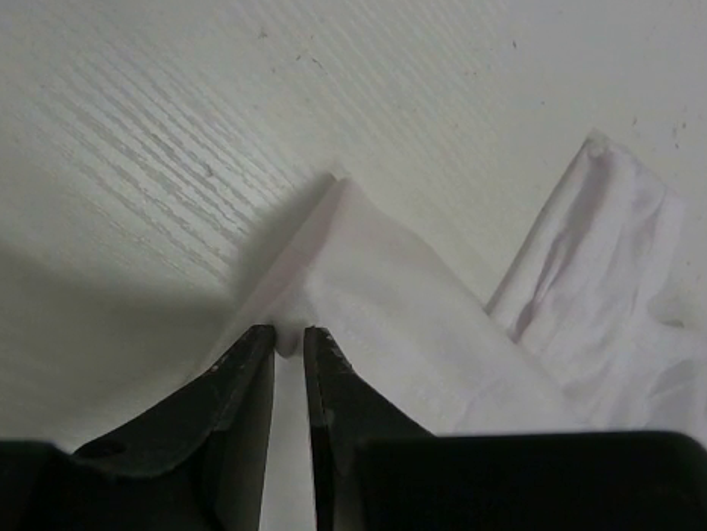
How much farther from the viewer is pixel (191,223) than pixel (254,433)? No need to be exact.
About 1 in
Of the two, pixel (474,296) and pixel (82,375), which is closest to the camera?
Pixel (82,375)
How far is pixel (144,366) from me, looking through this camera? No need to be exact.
About 5 in
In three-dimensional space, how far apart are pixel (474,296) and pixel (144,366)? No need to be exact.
About 4 in
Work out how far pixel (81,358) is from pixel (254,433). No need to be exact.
About 2 in
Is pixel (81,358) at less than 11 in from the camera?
Yes
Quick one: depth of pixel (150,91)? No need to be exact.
About 5 in
